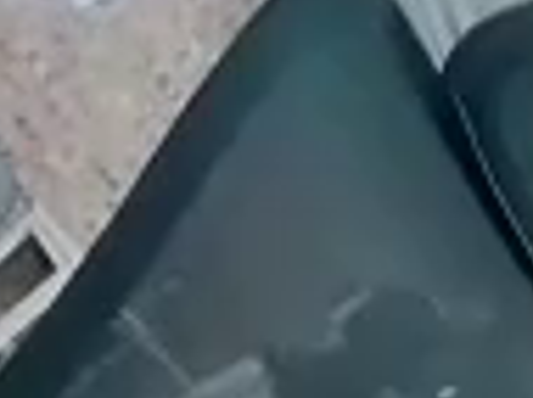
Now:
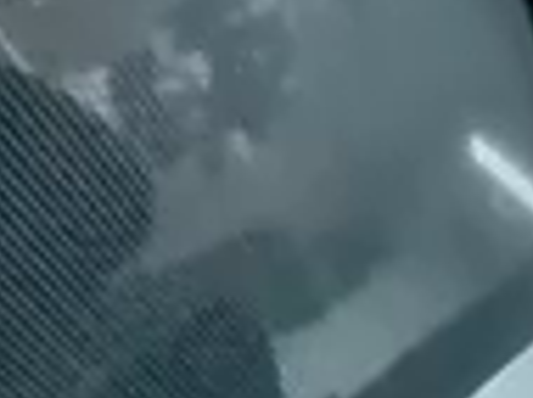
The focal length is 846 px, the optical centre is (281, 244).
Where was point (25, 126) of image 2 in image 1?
out of view
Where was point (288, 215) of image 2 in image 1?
out of view
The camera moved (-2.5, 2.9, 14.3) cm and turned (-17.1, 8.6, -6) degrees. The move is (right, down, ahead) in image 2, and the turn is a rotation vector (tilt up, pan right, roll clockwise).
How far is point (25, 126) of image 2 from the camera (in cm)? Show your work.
Same point in image 1: out of view, so can't triangulate
Depth ≈ 27.5 cm
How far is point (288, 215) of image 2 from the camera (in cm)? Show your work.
Same point in image 1: out of view, so can't triangulate
Depth ≈ 36.8 cm
